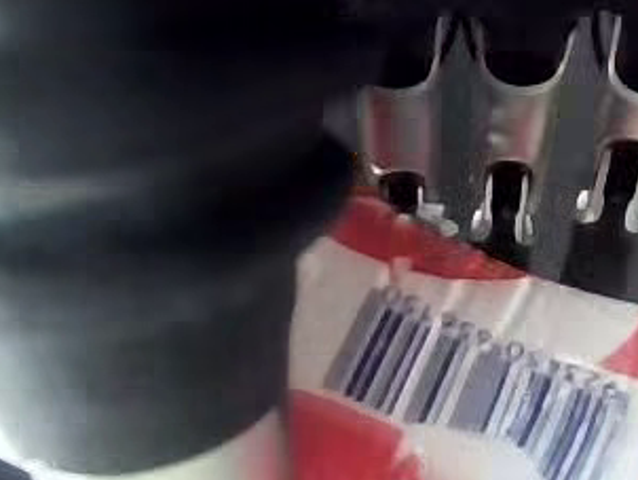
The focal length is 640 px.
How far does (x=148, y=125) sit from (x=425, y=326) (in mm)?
56

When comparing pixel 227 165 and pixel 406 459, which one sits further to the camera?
pixel 406 459

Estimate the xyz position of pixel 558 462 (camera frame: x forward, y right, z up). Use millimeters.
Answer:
(83, 34, -31)

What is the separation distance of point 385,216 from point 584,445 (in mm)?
48

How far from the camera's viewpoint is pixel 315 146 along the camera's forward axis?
6.3cm

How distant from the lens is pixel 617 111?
0.389 feet

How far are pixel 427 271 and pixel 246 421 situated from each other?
0.135 feet

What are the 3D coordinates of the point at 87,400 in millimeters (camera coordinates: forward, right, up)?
(63, -22, -15)

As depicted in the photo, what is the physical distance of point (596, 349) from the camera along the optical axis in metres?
0.088

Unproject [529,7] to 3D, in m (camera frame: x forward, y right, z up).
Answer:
(0.073, 0.024, 0.026)

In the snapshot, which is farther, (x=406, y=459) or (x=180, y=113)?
(x=406, y=459)

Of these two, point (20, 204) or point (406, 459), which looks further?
point (406, 459)

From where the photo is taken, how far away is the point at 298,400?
0.306ft

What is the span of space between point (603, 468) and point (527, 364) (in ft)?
0.058

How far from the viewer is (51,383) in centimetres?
6.2

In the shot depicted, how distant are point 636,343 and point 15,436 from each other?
0.262 feet

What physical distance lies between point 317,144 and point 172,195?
1.5cm

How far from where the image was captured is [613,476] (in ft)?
0.264

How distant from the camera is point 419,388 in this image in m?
0.091

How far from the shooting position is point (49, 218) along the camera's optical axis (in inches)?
2.10

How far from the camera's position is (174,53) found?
0.050m
